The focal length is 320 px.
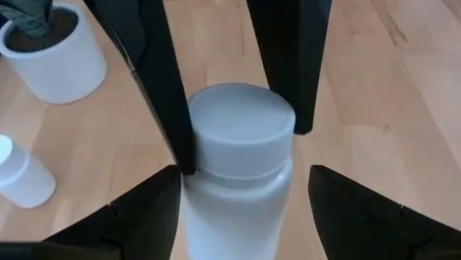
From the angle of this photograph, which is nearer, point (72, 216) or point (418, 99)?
point (72, 216)

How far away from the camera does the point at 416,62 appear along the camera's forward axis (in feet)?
1.210

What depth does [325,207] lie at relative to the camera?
0.303 feet

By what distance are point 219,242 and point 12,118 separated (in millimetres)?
349

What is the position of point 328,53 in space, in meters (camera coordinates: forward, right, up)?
(0.385, 0.117, 0.091)

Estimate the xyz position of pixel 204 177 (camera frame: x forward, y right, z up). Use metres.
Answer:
(0.102, -0.008, -0.015)

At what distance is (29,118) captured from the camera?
35.3cm

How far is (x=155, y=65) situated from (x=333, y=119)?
10.87 inches

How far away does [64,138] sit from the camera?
335 millimetres

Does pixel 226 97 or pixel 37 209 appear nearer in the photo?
pixel 226 97

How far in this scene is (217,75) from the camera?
1.230 ft

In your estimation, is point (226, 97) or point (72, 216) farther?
point (72, 216)

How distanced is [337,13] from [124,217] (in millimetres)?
434

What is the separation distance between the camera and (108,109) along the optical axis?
0.355 m

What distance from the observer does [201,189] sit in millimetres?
103

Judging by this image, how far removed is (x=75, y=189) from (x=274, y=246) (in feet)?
0.789

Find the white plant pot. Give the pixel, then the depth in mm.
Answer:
[58, 62], 320 mm

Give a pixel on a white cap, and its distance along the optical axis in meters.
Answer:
[242, 127], 0.094 meters

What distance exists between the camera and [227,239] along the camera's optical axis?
112mm
